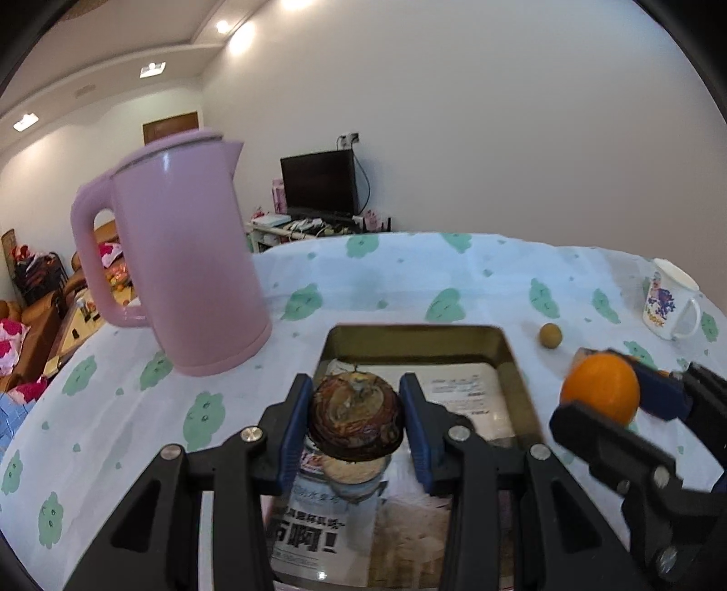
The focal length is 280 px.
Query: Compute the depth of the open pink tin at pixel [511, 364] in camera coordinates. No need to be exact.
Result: 184 millimeters
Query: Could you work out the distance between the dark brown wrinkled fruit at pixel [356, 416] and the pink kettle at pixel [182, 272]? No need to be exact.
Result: 199 millimeters
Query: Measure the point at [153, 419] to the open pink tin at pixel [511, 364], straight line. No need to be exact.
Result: 315 millimeters
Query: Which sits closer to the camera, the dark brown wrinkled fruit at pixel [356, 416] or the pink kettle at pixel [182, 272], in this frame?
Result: the dark brown wrinkled fruit
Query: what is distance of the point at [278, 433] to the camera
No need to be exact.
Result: 79 millimeters
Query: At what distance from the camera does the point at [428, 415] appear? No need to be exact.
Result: 87 millimeters
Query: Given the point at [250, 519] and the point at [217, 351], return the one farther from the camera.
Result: the point at [217, 351]
